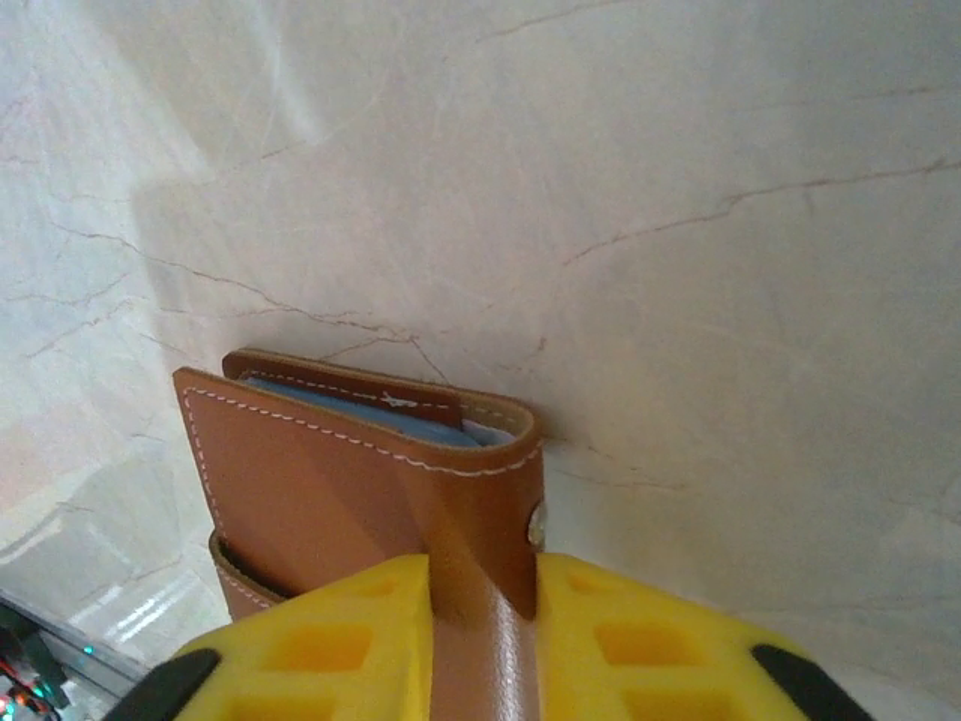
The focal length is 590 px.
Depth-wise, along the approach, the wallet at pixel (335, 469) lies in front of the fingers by 0.4 in.
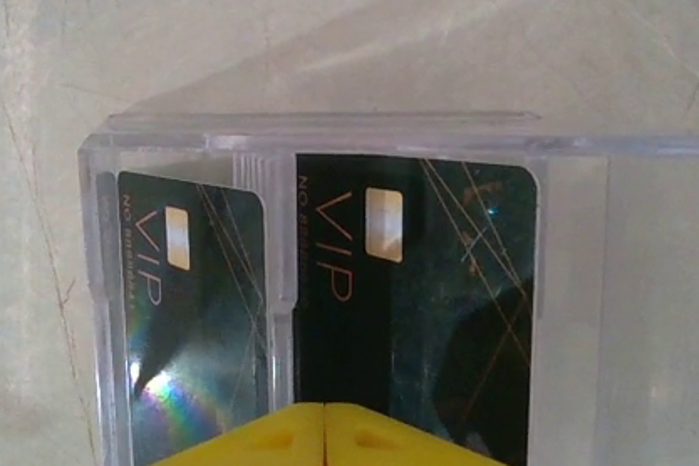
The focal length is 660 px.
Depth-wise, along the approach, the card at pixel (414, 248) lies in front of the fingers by 0.4 in.
